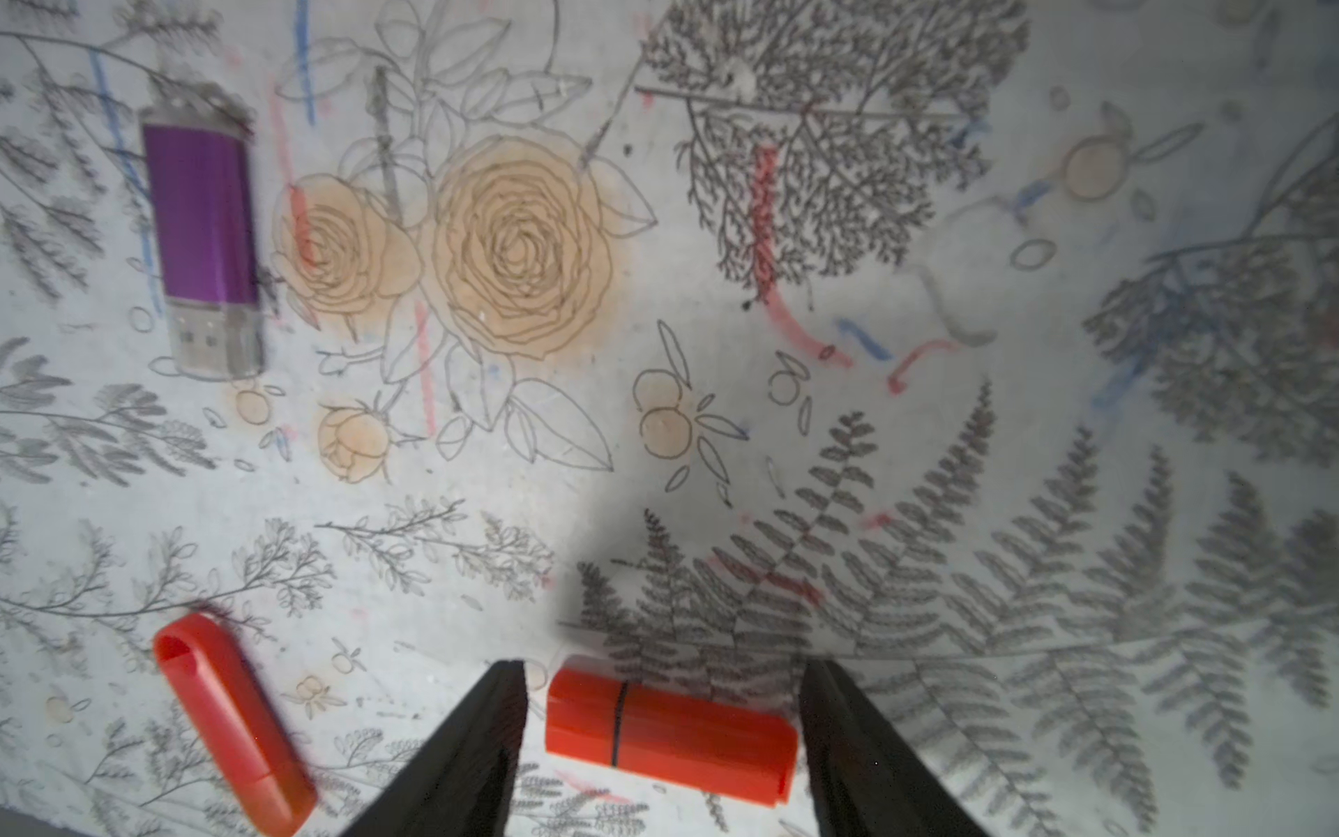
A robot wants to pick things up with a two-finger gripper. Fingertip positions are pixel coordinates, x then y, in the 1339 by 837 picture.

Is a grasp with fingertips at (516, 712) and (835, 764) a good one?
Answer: Yes

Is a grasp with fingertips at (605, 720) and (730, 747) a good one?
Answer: No

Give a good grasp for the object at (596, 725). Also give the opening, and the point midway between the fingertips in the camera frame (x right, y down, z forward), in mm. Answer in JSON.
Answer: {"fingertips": [[519, 698], [828, 771]], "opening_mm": 73, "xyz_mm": [1, 68, 108]}

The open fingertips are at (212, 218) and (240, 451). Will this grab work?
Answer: No

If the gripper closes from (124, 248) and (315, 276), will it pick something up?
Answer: Yes

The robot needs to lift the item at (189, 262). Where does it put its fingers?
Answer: [[141, 245], [295, 263]]

